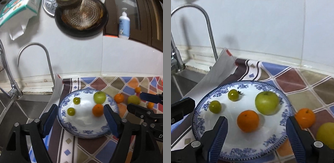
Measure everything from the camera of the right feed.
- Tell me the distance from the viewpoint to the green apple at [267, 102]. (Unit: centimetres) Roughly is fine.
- 25 centimetres.
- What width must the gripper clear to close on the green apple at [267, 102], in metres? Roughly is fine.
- 0.05 metres.
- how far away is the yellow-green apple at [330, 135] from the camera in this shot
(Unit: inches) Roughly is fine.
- 7 inches.
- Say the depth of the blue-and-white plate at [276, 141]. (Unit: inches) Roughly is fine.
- 8 inches.
